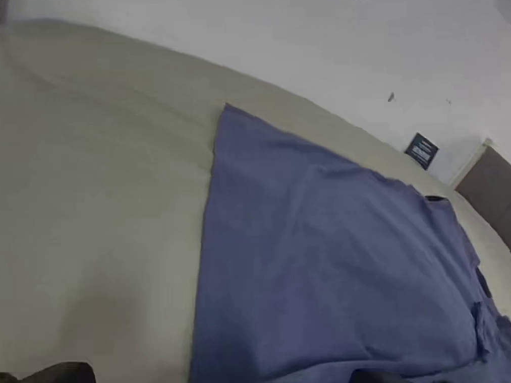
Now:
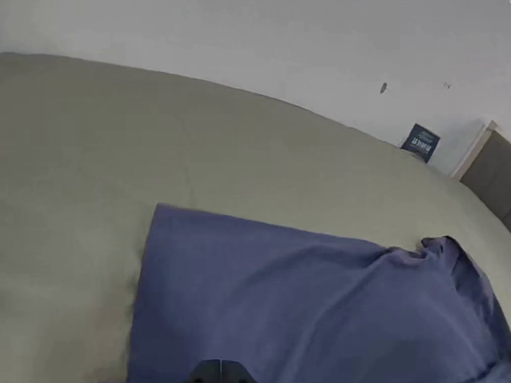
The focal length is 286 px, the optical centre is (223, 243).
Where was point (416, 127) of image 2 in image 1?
[418, 136]
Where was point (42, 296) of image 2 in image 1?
[148, 164]
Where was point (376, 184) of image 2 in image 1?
[380, 167]
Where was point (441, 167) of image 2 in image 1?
[438, 175]
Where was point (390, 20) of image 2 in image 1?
[402, 39]
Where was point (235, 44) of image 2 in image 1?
[267, 44]
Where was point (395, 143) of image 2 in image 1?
[398, 148]
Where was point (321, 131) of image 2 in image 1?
[336, 124]
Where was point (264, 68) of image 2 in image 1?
[289, 68]
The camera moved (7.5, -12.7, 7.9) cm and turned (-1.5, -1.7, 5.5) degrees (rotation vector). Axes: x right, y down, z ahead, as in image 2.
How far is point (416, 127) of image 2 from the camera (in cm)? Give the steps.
Same point in image 1: (418, 136)
Lens distortion: too large to triangulate
Estimated depth ≈ 93.0 cm
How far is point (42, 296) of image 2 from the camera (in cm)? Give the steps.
Same point in image 1: (148, 164)
Lens distortion: too large to triangulate
Estimated depth ≈ 20.8 cm
